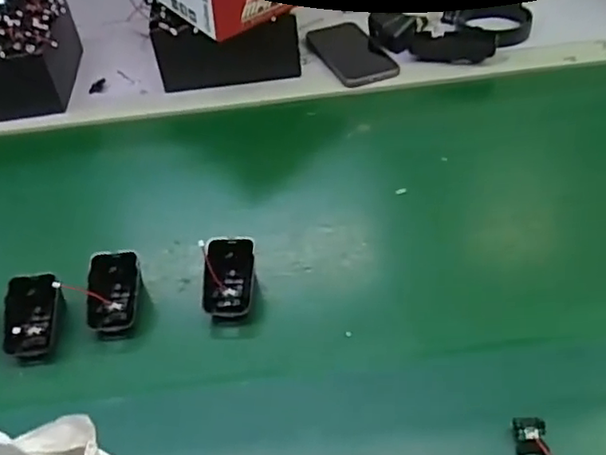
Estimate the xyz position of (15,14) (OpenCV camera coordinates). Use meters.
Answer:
(-0.352, -0.260, 0.759)

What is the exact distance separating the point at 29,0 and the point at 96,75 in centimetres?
12.2

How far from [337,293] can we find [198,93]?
38.0cm

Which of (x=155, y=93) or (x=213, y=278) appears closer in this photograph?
(x=213, y=278)

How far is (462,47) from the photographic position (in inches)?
31.43

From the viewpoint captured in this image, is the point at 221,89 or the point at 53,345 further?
the point at 221,89

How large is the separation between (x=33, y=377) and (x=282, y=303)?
0.215 m

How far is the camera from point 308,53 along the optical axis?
0.865 meters

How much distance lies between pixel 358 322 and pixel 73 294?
0.255 metres

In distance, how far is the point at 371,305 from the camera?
52.5 centimetres

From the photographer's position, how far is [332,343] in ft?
1.670

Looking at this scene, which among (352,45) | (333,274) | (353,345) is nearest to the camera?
(353,345)

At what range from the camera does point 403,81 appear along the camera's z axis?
2.596 feet

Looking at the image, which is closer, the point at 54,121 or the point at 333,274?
the point at 333,274

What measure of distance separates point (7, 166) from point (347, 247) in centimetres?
56.2

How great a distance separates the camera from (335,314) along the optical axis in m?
0.524

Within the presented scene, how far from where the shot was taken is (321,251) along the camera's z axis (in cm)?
59.1

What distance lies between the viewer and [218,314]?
0.531m

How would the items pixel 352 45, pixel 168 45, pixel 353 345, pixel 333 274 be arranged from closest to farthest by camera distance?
1. pixel 353 345
2. pixel 333 274
3. pixel 168 45
4. pixel 352 45

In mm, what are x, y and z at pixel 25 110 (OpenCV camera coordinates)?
(-343, -144, 765)

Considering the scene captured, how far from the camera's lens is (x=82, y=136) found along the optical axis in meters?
0.878

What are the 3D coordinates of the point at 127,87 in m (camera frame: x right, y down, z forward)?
(-0.235, -0.187, 0.829)

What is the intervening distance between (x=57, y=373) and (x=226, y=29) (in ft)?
1.348
